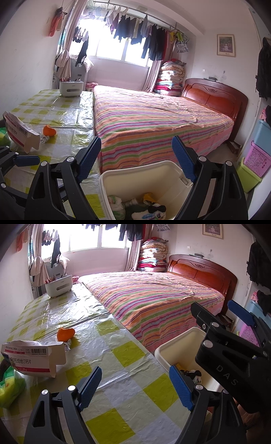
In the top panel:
Q: The bin at (135, 174) and the bed at (152, 118): distance? Report lengths in inches.
A: approx 15.6 inches
Q: Depth-wise, the bin at (135, 174) or the bed at (152, 118): which comes first?
A: Should be the bin.
Q: how far the wooden headboard at (215, 98) from the white caddy at (71, 88)
Report lengths in inches.
A: Best guess: 91.0 inches.
Q: what is distance of the white caddy at (71, 88) to the camera
Report lengths in inches.
A: It's 26.7 inches away.
Q: need distance point (82, 153) to point (90, 101)
Report lengths in inches.
A: ~27.0 inches
Q: From this vantage point, how far off is the wooden headboard at (215, 98)? Report lengths in inches.
A: That's 65.1 inches.
Q: What is the depth value of point (198, 91)? Report lengths in inches.
A: Around 80.6 inches.
Q: At what distance from the camera does point (149, 44) appear? Report lengths in inches.
A: Roughly 87.6 inches from the viewpoint.
